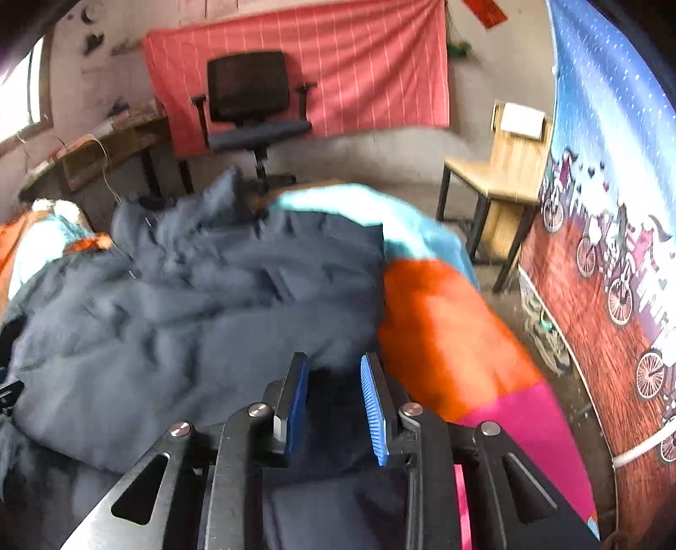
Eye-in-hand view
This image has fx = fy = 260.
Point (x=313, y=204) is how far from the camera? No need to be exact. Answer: 34 cm.
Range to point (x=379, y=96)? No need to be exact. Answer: 126 cm.
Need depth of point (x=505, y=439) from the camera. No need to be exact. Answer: 6 cm.
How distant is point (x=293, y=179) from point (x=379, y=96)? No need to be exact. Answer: 80 cm.
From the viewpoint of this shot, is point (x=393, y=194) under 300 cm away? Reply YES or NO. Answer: YES.
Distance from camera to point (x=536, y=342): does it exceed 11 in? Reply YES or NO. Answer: YES.
